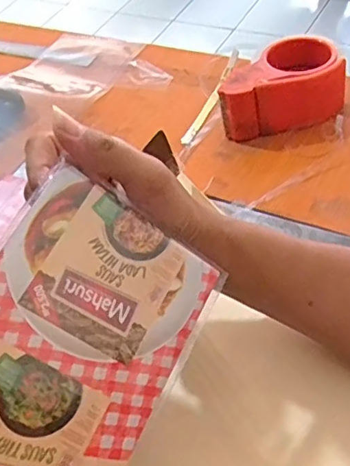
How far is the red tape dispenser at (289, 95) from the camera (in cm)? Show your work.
Edges: (218, 88), (345, 88)
Actual size ≈ 13.6 cm
Size in pixels = 345 − 218 = 127 px
Focal length ≈ 550 px
Depth = focal length × actual size ÷ size in pixels = 550 × 13.6 ÷ 127 = 58.9 cm
